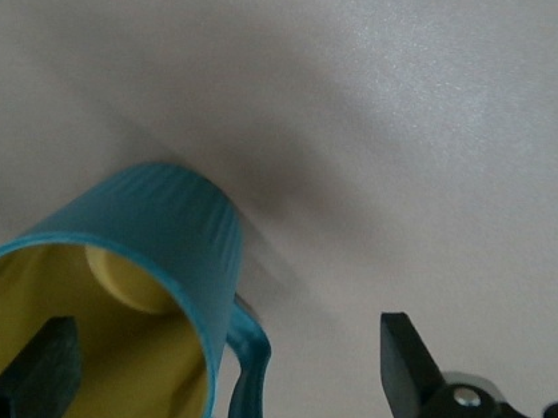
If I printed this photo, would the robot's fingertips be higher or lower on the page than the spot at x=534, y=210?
In the photo, the robot's fingertips appear lower than the spot at x=534, y=210.

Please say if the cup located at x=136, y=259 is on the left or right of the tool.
Left!

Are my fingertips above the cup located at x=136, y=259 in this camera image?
No.

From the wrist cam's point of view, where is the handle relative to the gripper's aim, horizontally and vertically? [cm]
Shift 0.4 cm to the right and 4.6 cm down.

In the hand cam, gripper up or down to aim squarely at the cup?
Needs to go up.

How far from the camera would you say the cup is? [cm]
It's about 15.2 cm away.

